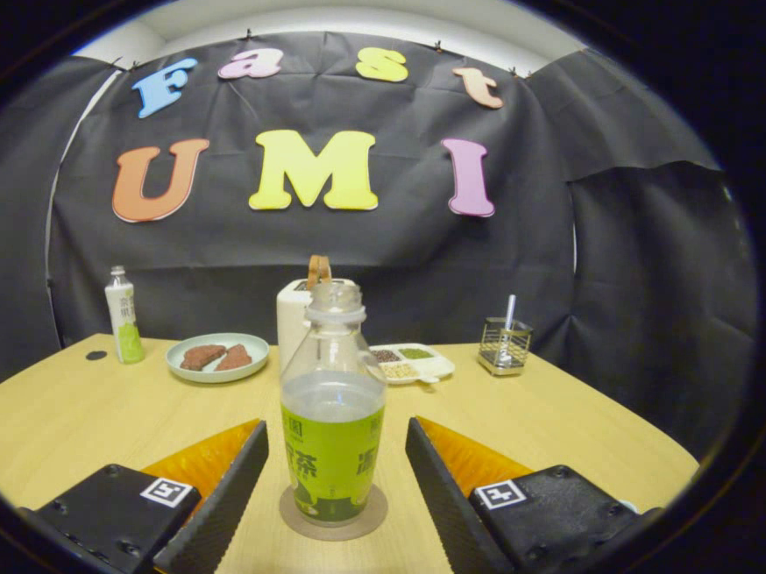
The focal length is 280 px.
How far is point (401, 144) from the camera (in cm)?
66.3
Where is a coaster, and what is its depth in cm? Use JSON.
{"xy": [365, 523], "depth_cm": 15.8}
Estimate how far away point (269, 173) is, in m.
0.642
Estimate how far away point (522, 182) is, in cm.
71.3
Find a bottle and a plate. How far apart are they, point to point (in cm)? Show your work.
Bottle: pixel (333, 383), depth ≈ 13.3 cm
Plate: pixel (228, 339), depth ≈ 57.9 cm
Gap across the image ≈ 24.8 cm
Depth gap = 57.9 - 13.3 = 44.6 cm
Total distance = √(gap across the image² + depth gap²) = √(24.8² + 44.6²) = 51.0 cm
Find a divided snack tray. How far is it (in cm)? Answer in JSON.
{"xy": [415, 363], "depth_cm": 47.5}
